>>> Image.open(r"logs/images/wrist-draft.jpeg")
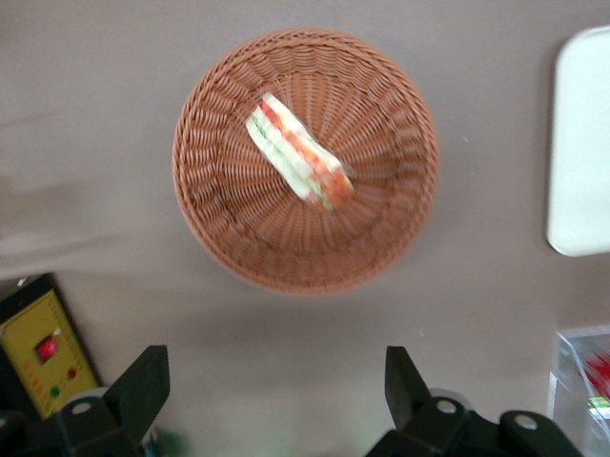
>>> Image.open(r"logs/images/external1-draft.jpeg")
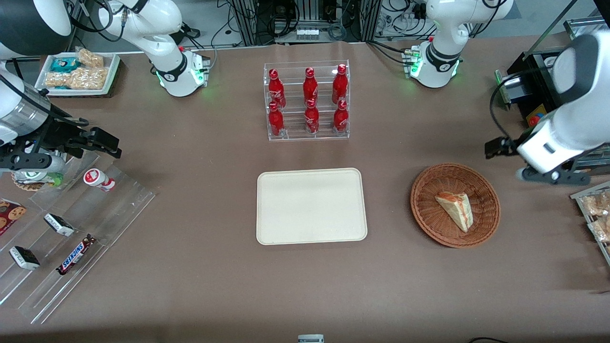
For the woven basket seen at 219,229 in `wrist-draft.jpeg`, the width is 29.0 cm.
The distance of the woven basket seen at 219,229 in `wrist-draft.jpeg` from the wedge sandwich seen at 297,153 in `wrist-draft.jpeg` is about 15.6 cm.
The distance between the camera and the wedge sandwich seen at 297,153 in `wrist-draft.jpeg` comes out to 35.3 cm.
